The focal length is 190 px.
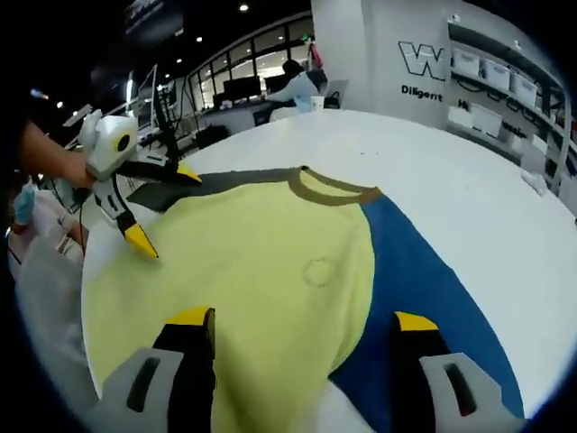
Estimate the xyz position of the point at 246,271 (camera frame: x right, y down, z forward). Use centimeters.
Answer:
(-4.9, 4.2, 17.0)

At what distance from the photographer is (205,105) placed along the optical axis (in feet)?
14.499

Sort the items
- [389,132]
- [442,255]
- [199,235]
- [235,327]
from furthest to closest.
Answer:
[389,132] → [199,235] → [442,255] → [235,327]

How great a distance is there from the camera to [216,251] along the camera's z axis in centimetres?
19.2

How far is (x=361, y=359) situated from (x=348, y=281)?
66 mm

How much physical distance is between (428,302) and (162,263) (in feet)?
0.914

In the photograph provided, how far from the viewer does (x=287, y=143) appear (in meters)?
0.442

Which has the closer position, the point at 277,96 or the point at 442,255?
the point at 442,255

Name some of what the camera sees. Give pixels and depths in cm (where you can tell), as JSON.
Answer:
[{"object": "desk", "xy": [243, 105]}, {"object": "dark sleeve", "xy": [207, 185], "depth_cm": 31.7}, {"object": "shirt", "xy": [261, 271], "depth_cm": 16.8}]

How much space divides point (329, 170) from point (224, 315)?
0.264 meters

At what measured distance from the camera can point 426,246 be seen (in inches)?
6.51

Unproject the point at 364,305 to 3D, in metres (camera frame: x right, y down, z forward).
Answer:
(0.051, 0.061, 0.132)

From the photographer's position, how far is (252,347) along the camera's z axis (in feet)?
0.384

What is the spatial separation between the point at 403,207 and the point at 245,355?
23.7cm

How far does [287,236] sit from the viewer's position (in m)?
0.196

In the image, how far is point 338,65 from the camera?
172.8 centimetres

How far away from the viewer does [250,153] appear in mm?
419

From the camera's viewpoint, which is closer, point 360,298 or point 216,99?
point 360,298
